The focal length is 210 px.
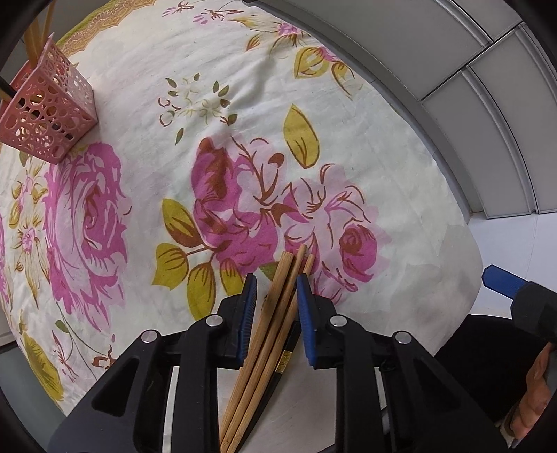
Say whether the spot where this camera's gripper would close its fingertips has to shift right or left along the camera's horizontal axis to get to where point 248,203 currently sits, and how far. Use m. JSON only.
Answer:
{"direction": "left", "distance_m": 0.019}

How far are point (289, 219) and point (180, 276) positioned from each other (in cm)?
8.2

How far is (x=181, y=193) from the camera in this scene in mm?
133

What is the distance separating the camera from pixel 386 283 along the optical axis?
0.14m

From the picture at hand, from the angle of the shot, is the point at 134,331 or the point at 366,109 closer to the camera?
the point at 134,331

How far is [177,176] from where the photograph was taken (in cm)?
13.3

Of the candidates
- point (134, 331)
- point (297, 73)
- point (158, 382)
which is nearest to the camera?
point (158, 382)

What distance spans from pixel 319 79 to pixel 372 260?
15.0cm

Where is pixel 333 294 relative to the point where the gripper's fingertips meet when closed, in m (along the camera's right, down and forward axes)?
(0.037, 0.010, 0.008)

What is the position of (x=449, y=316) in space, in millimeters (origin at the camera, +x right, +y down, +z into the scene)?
(166, 86, 145)

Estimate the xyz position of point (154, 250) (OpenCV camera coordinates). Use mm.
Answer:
(-84, 15, 128)

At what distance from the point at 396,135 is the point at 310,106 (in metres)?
0.08

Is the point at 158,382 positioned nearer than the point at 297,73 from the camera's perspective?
Yes

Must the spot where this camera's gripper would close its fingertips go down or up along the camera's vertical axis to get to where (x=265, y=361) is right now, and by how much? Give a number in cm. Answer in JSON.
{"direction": "down", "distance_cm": 5.6}

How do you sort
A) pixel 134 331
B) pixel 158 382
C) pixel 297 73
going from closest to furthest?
1. pixel 158 382
2. pixel 134 331
3. pixel 297 73

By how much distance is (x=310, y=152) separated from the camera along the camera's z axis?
5.63 inches

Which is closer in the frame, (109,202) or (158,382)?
(158,382)

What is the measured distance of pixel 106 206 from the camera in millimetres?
125

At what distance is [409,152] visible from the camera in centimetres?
15.0

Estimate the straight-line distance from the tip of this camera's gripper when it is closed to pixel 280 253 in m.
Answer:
0.02

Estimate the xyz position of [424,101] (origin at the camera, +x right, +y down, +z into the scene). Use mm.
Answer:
(395, -343, 405)

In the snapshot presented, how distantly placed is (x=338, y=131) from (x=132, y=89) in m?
0.19

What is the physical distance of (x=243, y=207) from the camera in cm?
13.6

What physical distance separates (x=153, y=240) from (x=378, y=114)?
0.20 meters

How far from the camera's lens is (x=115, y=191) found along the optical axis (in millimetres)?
127

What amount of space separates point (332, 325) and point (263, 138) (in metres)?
0.12

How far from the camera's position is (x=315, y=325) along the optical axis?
7.7 centimetres
